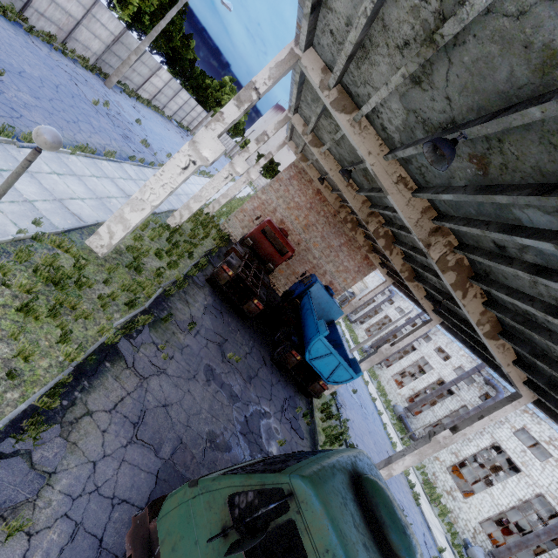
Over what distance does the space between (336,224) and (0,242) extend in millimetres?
19068

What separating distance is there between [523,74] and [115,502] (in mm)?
8364

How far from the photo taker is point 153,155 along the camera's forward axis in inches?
744

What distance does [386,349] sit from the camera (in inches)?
630

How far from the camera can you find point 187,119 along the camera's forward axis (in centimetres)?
3866

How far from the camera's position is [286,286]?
2308cm

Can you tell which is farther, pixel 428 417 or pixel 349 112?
pixel 428 417

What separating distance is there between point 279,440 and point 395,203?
8.58 m

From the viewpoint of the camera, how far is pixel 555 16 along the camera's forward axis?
2518 mm

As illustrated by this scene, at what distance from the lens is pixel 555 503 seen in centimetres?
1986

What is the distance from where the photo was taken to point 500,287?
7.34 metres

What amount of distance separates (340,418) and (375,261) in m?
11.6

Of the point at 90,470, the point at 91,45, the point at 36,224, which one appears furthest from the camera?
the point at 91,45

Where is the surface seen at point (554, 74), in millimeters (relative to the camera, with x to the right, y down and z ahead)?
(2840, -2104, 2871)

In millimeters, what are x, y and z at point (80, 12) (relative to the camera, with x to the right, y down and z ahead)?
(-11875, -15946, 16703)

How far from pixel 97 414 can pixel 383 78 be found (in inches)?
334

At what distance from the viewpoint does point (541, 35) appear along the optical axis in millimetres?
2713

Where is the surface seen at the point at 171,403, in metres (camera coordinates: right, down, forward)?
(-2.71, 3.12, 7.02)

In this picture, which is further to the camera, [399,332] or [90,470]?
[399,332]

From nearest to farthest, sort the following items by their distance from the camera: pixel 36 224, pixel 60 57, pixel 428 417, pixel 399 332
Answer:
pixel 36 224
pixel 60 57
pixel 428 417
pixel 399 332

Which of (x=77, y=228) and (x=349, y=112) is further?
(x=77, y=228)

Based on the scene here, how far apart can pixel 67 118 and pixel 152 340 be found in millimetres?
11314

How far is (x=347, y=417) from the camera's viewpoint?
58.2ft
